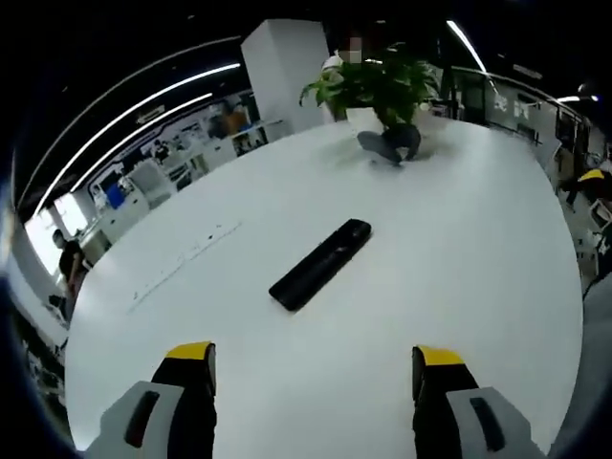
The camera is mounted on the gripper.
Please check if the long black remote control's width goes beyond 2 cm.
Yep
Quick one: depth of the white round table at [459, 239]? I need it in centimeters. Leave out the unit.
23.1
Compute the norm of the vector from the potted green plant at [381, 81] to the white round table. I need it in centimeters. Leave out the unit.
41.5
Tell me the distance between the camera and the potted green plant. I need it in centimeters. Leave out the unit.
36.0
